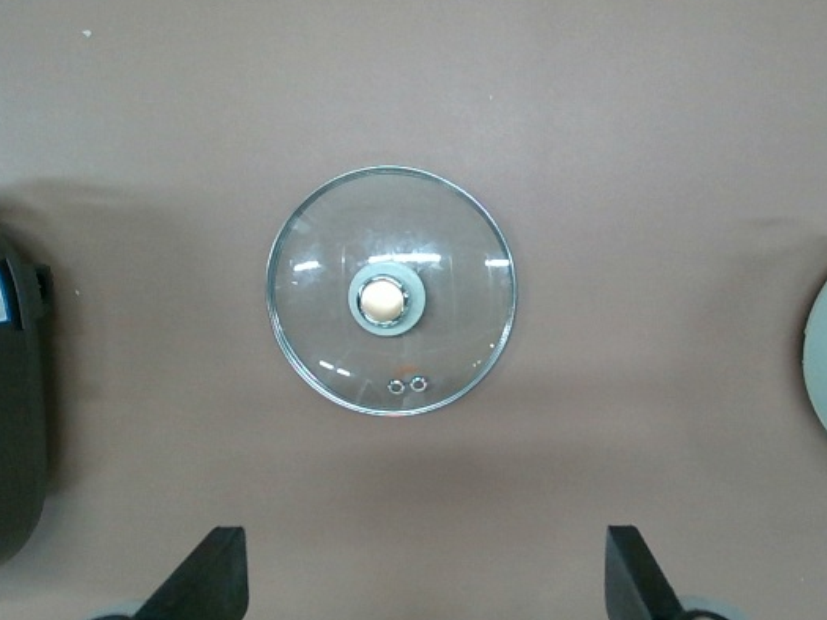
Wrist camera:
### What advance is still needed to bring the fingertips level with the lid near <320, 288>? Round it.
43 cm

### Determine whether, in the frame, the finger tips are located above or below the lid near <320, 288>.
below

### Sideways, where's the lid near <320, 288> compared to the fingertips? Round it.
left 13 cm

